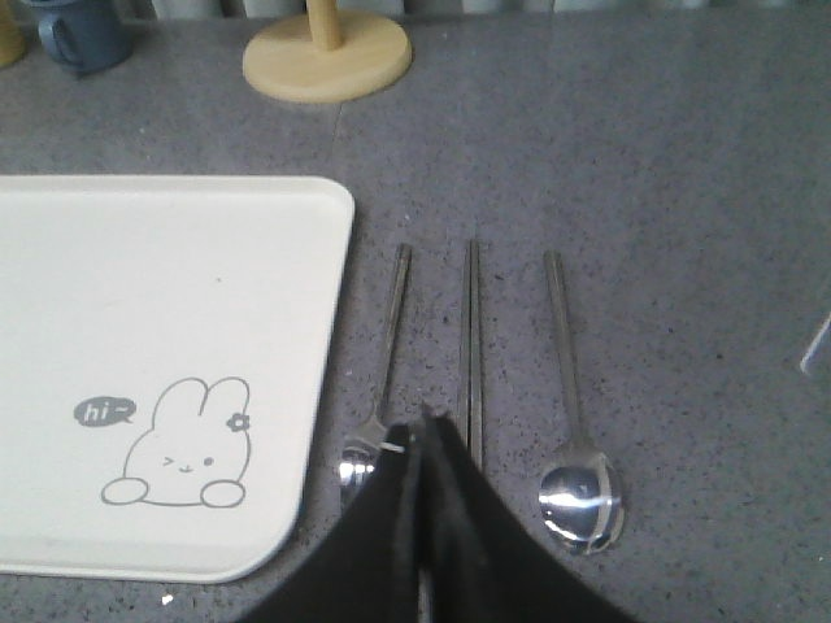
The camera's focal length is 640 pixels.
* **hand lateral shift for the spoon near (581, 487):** 7.3 centimeters to the right
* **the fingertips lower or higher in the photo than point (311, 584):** higher
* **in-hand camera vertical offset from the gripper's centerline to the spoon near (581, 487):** 11.4 centimeters down
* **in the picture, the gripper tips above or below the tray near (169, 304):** below
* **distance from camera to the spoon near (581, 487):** 29.4 centimeters
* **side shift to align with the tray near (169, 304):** 14.8 centimeters to the left
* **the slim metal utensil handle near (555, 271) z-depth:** 38.3 centimeters
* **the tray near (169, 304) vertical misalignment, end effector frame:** 6.7 centimeters down
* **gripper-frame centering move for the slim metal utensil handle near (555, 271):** 8.1 centimeters to the right; 5.0 centimeters down
